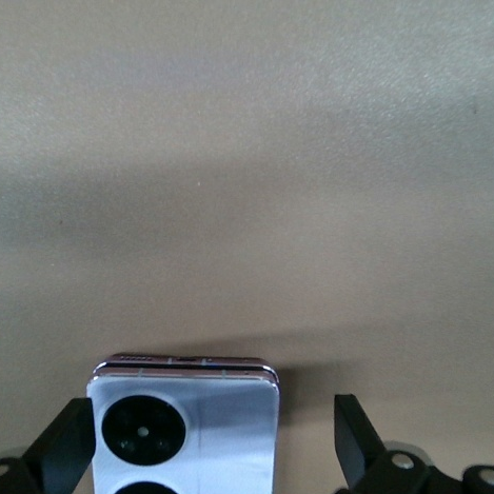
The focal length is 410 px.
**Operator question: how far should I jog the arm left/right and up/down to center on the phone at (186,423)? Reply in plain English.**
In the wrist camera view, aligning the jaws with the phone at (186,423) takes a move of 10 mm left and 2 mm down.

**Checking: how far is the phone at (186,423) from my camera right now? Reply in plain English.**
From the viewpoint of this photo, the phone at (186,423) is 151 mm away.

